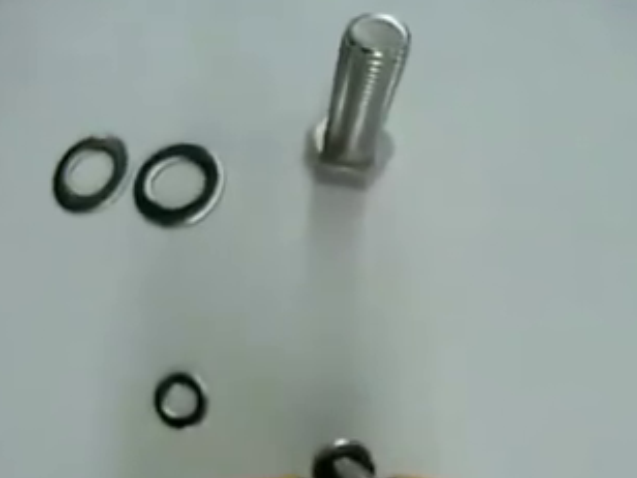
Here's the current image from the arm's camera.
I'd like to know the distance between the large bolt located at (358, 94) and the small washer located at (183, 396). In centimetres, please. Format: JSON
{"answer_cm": 11.0}

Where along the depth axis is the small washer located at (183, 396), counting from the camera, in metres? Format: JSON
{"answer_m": 0.133}

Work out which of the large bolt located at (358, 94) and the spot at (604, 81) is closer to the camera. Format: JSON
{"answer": "large bolt located at (358, 94)"}

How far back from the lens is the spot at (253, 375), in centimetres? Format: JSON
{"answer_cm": 13.8}

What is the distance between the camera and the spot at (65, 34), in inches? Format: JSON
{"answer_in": 7.5}

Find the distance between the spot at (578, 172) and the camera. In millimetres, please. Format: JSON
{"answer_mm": 179}

